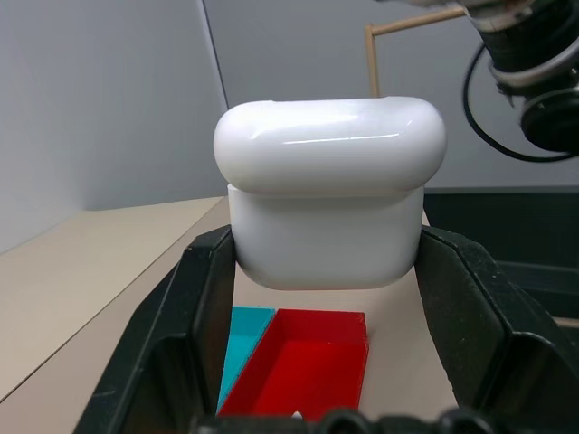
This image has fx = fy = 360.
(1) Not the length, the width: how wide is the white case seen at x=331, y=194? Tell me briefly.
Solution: 1.8 inches, roughly.
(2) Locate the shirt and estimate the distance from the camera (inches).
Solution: I can't tell, because I don't see any shirt.
